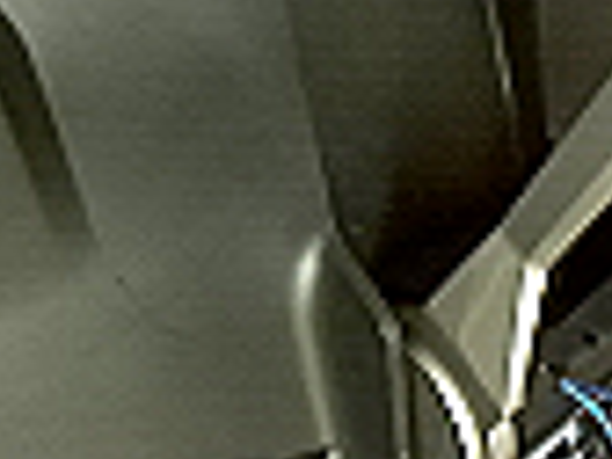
i need the depth for the surface at (91, 375)
(in inches) Digits only.
Answer: 13.0
i need the depth for the surface at (462, 112)
(in inches) Digits only.
Answer: 17.9
i need the depth for the surface at (455, 105)
(in inches) Digits only.
Answer: 17.7
i need the depth for the surface at (528, 229)
(in inches) Digits only.
Answer: 11.7
i need the depth for the surface at (367, 25)
(in inches) Digits only.
Answer: 16.2
i need the depth for the surface at (360, 112)
(in inches) Digits only.
Answer: 16.3
